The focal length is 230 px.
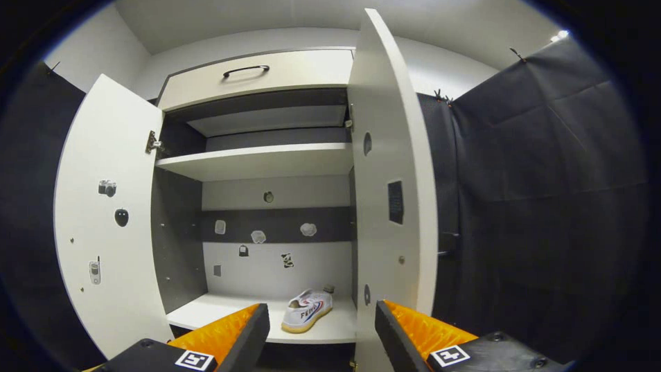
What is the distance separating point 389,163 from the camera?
0.738ft

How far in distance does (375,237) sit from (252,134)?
0.615m

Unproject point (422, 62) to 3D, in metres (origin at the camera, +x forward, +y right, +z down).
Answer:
(1.334, 0.699, -1.076)

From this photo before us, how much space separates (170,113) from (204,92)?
4.52 inches

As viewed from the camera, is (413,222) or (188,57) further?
(188,57)

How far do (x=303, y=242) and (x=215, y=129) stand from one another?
0.507 m

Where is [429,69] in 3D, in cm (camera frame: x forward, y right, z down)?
(131.7, 73.8, -98.9)

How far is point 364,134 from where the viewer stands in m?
0.333

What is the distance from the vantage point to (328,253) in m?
0.657

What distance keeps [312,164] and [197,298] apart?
59.6cm

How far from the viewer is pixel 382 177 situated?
248mm

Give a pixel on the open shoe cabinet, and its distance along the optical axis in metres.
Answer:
[261, 158], 0.491 metres

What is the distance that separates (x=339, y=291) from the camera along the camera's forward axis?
631 mm

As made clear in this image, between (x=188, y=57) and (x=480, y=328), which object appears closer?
(x=480, y=328)

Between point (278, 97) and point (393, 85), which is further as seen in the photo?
point (278, 97)

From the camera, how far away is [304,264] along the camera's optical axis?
647mm

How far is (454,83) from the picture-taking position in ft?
4.261

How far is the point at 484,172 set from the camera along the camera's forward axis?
916 millimetres
